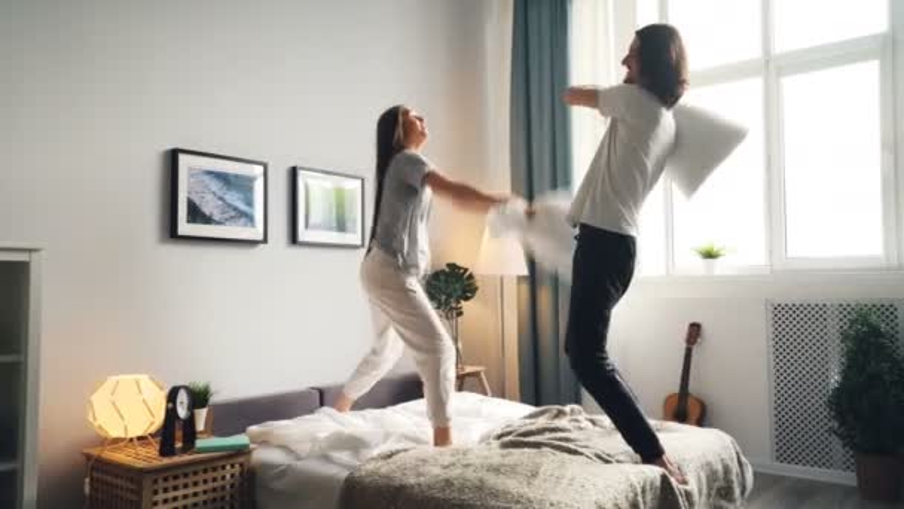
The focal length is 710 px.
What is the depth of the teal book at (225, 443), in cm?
225.6
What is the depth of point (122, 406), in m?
2.357
